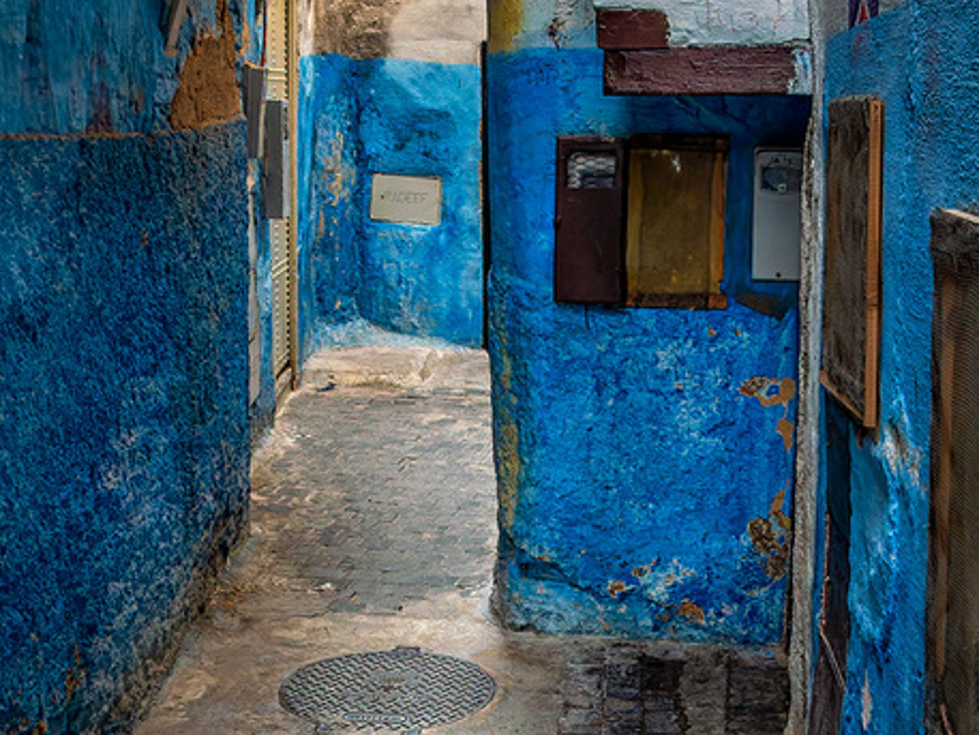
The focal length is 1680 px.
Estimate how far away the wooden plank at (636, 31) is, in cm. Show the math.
Edge pixels: (596, 29), (669, 29)
True size ≈ 29.3 cm
Apparent size = 669 − 596 = 73 px
Depth = focal length × true size ÷ apparent size = 1680 × 29.3 ÷ 73 = 674.3 cm
